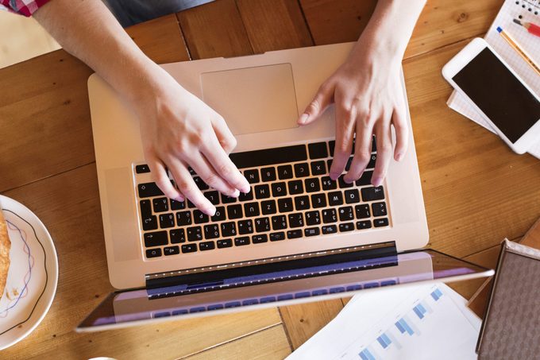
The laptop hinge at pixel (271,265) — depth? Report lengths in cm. 76.2
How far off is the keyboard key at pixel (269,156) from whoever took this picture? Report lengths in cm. 76.6
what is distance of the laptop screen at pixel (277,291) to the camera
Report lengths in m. 0.707
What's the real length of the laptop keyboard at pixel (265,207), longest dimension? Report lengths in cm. 26.0
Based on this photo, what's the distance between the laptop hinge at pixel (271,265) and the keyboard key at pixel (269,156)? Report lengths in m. 0.116
